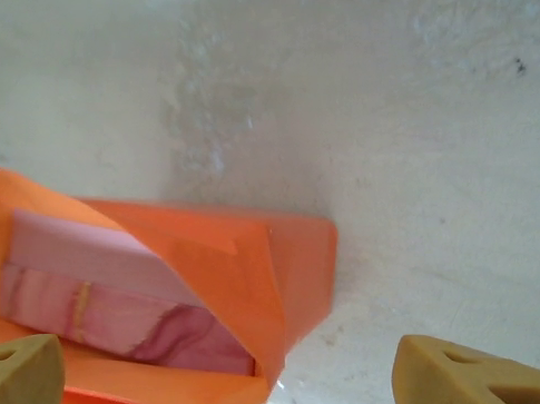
In this photo, is the box located at (111,295) on the right or the left side of the gripper?
A. left
B. right
Answer: A
In the picture, would the open paper sleeve located at (256,262) be moved right or left to get to the box located at (111,295)?
A. left
B. right
Answer: A
